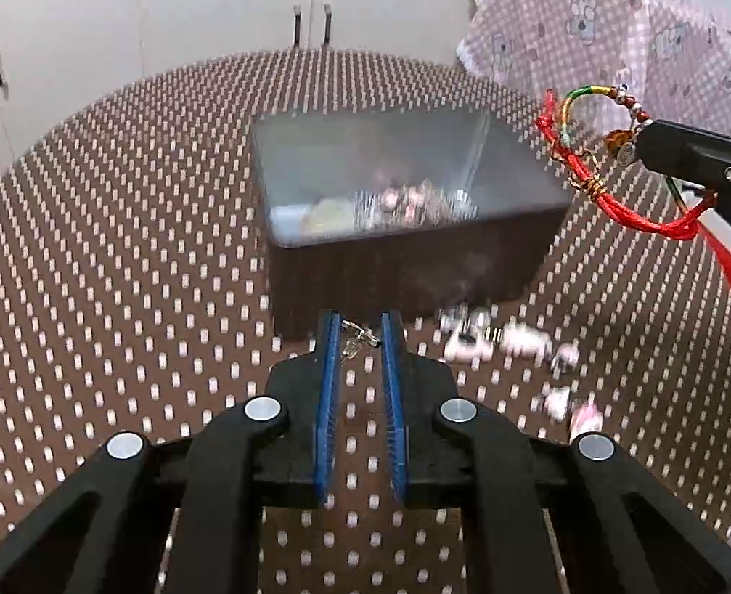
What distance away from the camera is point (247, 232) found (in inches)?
9.76

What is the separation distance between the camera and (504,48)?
93.4cm

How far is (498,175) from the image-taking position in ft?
0.808

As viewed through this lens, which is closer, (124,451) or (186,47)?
(124,451)

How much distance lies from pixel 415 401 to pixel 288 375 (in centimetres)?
2.9

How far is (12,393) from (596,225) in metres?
0.366

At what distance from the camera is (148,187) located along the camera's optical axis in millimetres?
259

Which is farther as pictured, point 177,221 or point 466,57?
point 466,57

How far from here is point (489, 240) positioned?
18.8 centimetres

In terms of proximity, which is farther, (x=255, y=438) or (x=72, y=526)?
(x=255, y=438)

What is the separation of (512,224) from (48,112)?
100.7cm

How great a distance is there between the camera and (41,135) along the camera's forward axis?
30.50 inches

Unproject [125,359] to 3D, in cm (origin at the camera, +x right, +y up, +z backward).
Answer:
(-10.8, -3.3, -18.4)

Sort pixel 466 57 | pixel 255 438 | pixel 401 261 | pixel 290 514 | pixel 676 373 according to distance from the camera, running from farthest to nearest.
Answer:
1. pixel 466 57
2. pixel 676 373
3. pixel 401 261
4. pixel 290 514
5. pixel 255 438

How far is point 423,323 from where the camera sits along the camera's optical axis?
22.2 centimetres

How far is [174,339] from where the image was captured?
7.71 inches

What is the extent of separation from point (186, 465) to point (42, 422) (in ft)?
0.444

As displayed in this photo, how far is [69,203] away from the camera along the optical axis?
23.9cm

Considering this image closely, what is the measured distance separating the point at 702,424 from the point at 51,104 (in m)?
1.129

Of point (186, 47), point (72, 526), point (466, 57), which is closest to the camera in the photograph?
point (72, 526)

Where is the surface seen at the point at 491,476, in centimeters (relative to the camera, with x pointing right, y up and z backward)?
(2.0, -3.0, -6.8)

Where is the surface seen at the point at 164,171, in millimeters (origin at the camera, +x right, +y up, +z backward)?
(-136, 80, -272)

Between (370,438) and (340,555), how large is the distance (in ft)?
0.170
